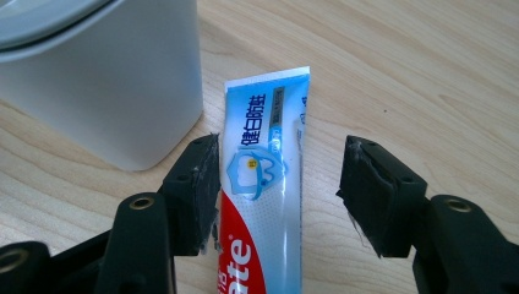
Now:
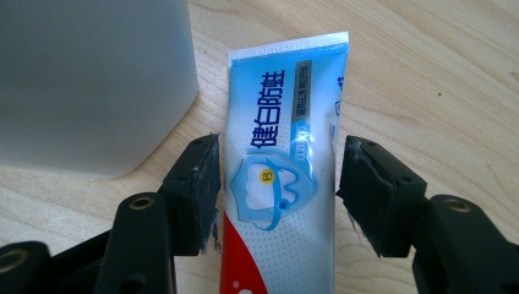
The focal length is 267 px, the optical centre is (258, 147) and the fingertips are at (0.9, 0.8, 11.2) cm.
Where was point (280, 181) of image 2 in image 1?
[261, 167]
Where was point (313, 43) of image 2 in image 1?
[285, 74]
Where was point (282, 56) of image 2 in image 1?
[263, 84]
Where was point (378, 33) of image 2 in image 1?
[337, 67]
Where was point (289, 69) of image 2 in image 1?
[269, 93]
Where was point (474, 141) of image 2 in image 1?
[413, 145]
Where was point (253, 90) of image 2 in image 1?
[243, 107]
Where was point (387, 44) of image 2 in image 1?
[344, 75]
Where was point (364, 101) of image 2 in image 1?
[327, 116]
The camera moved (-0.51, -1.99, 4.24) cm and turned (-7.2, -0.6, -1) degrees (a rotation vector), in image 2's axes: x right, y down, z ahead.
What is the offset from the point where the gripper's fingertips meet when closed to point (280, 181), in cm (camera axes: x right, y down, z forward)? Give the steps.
In image 1: (261, 167)
Lens distortion: small
Without the rotation = (261, 167) rotated by (7.2, 0.6, 1) degrees = (264, 133)
Parallax in y = 133 - 181 = -48 px
Pixels from centre = 133 - 147 = -14 px
Depth = (focal length × move down - pixels from centre × move ahead) / parallax = (267 × (-1.99) - (-14) × 4.24) / (-48) = (-531.33 - (-59.36)) / (-48) = -471.97 / (-48) = 9.8 cm
Right of the camera = (x - centre x) × depth / focal length = (280 - 258) × 9.8 / 267 = 0.8 cm
Down from the camera = (y - centre y) × depth / focal length = (181 - 147) × 9.8 / 267 = 1.2 cm
Offset = (right, down, depth) - fingertips = (0.8, 1.2, 9.8) - (0.9, 0.8, 11.2) = (-0.1, 0.4, -1.4) cm
Is that point where the fingertips would close? yes
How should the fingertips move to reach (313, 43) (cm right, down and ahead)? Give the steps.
In image 1: (285, 74)
Lens distortion: small
Without the rotation = (285, 74) rotated by (7.2, 0.6, 1) degrees = (291, 37)
Parallax in x = 291 - 313 = -22 px
Pixels from centre = 291 - 258 = 33 px
Depth = (focal length × move right - pixels from centre × move ahead) / parallax = (267 × (-0.51) - 33 × 4.24) / (-22) = (-136.17 - 139.92) / (-22) = -276.09 / (-22) = 12.5 cm
Right of the camera = (x - centre x) × depth / focal length = (313 - 258) × 12.5 / 267 = 2.6 cm
Down from the camera = (y - centre y) × depth / focal length = (43 - 147) × 12.5 / 267 = -4.9 cm
Offset = (right, down, depth) - fingertips = (2.6, -4.9, 12.5) - (0.9, 0.8, 11.2) = (1.7, -5.7, 1.3) cm
Is that point where the fingertips would close? no
